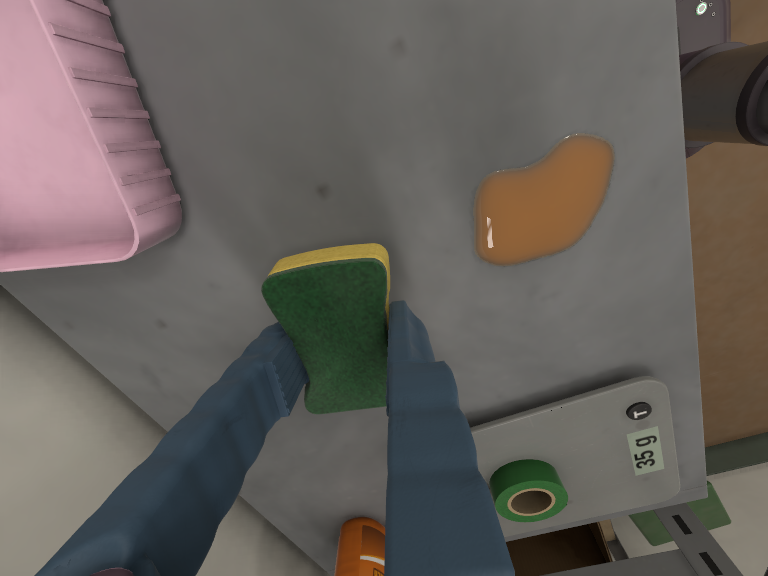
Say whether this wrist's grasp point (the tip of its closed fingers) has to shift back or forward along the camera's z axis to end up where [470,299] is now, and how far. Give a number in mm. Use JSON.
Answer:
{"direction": "forward", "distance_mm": 39}

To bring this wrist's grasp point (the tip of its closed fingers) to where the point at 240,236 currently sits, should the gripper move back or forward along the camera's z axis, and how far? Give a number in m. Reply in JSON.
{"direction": "forward", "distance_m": 0.021}

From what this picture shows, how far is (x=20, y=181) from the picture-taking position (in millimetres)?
198

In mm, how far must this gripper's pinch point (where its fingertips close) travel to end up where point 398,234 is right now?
63

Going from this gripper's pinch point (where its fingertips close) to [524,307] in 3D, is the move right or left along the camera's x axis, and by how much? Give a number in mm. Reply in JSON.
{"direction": "right", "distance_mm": 97}

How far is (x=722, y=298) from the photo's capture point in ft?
4.037

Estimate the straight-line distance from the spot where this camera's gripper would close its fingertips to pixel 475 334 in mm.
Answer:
84

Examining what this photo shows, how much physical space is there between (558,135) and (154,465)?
23.4 cm

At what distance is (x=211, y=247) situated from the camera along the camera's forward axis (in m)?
0.217

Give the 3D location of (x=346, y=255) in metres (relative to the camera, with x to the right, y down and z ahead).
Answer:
(-0.019, -0.017, 0.163)

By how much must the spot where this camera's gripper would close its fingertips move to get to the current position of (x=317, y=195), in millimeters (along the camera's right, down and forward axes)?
(-47, -83, 8)

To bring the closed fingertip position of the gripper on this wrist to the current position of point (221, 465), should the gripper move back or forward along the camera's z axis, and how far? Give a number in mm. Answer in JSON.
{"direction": "back", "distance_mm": 83}

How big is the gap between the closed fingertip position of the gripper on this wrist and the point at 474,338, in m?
0.086

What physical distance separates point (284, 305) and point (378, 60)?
0.450ft

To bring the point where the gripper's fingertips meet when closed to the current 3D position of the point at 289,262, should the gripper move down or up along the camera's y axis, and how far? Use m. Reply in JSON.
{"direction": "up", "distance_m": 0.038}

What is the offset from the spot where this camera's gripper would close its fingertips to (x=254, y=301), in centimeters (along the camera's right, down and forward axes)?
(-10.1, -1.5, 4.3)

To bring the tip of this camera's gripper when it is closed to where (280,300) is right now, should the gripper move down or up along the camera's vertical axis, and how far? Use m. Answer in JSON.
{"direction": "up", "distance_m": 0.019}

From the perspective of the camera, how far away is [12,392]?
0.228 metres

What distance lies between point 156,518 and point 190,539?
0.016m

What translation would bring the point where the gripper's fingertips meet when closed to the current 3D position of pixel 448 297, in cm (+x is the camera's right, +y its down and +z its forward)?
(4.1, -1.8, 3.9)
